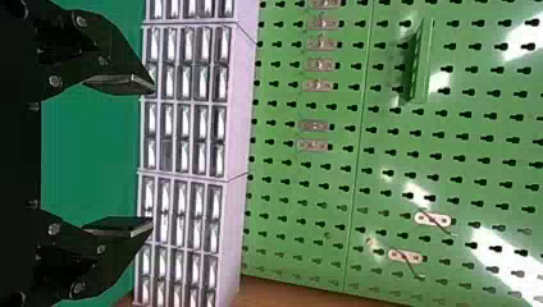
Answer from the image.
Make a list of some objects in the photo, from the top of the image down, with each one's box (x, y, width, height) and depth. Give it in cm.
green metal pegboard: [245, 0, 298, 307], 65.8 cm
white drawer organizer: [134, 0, 125, 307], 58.3 cm
metal pegboard hook: [307, 12, 34, 19], 67.5 cm

